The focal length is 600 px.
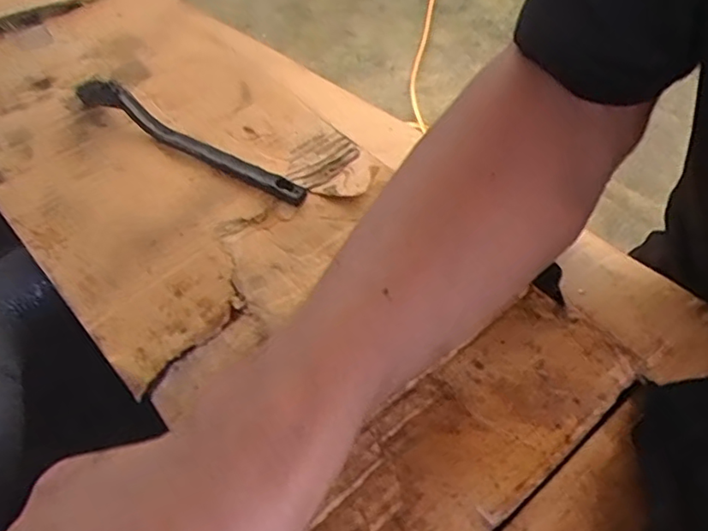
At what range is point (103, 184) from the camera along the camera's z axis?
1.170 feet

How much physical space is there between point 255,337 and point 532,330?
0.136 meters

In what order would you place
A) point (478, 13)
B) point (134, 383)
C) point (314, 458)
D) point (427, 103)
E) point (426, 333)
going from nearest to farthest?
point (314, 458) → point (426, 333) → point (134, 383) → point (427, 103) → point (478, 13)

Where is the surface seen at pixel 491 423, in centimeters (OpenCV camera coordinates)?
(6.2, 7.1, 26.9)

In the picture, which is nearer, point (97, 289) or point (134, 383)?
point (134, 383)

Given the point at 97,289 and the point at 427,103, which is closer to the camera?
the point at 97,289

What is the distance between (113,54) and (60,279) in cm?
20.4

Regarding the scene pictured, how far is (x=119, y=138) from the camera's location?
1.245ft

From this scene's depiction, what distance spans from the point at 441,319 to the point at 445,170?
0.069 m

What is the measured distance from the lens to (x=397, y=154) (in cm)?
39.5

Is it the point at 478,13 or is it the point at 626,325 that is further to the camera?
the point at 478,13

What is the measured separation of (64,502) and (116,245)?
158mm

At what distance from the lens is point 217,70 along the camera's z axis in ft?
1.427

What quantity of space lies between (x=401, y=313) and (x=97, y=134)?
0.857ft

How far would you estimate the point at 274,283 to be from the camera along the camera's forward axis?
1.021ft

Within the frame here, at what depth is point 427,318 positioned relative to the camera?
237 mm

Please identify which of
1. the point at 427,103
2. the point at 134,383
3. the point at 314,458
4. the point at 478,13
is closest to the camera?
the point at 314,458

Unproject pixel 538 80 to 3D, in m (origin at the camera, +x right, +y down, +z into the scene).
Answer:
(0.087, -0.088, 0.283)

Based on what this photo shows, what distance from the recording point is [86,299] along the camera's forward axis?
311 mm

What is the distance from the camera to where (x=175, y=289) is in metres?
0.311

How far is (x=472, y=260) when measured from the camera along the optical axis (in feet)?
0.818

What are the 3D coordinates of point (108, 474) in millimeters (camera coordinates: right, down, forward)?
(-84, 72, 205)

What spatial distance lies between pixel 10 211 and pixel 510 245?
0.912 feet
